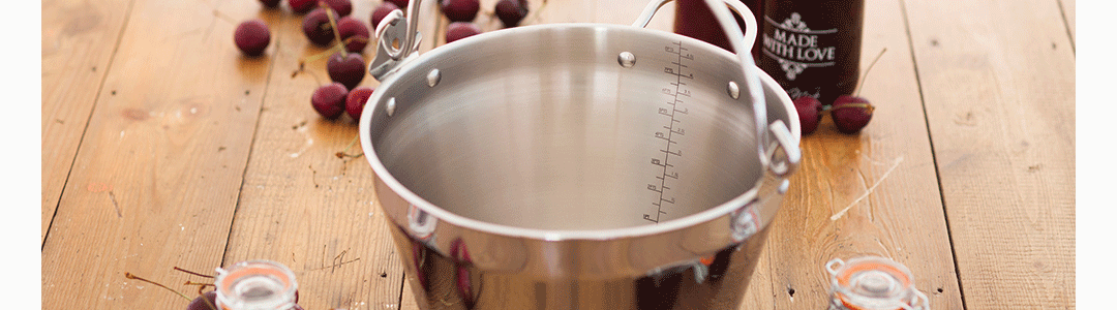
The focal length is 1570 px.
> What distance is the cherry stem located at x=156, y=284 from the camera at? No need to be exact.
Roughly 109 centimeters from the viewpoint.
> Need depth of the pan interior from the camera. No need to be exact.
Close to 112 centimeters.
> What depth does the camera see the spot at x=1018, y=35 at? No need to be exact.
138 centimeters, roughly.
> Report the depth value at the spot at x=658, y=43. No need to be exact.
105 centimeters or so.
> How far off is the spot at x=345, y=218 from whoever took this picture? No need to be exact.
It's roughly 117 centimeters from the lens.
> What is the depth value of the spot at x=589, y=186? No need to be exact.
Close to 114 centimeters.
